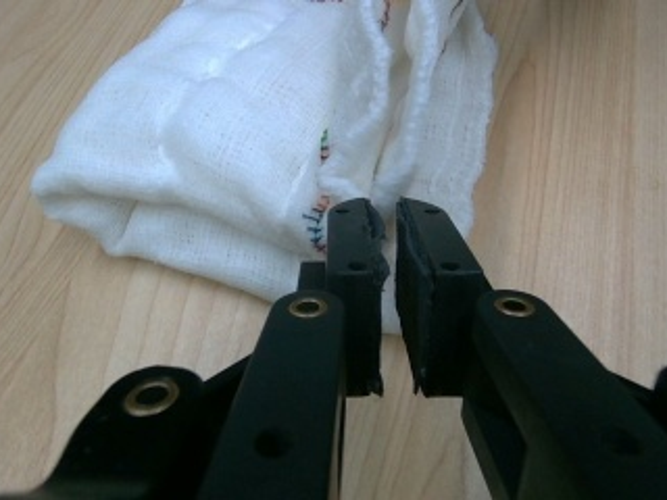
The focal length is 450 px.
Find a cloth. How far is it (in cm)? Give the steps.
Location: (286, 107)
Edges: (55, 150), (482, 150)
Size in pixels = 482 − 55 = 427 px
True size ≈ 13.3 cm
Depth = focal length × true size / size in pixels = 450 × 13.3 / 427 = 14.0 cm
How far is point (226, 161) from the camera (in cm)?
13.0
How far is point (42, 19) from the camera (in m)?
0.228
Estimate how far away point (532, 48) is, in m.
0.181
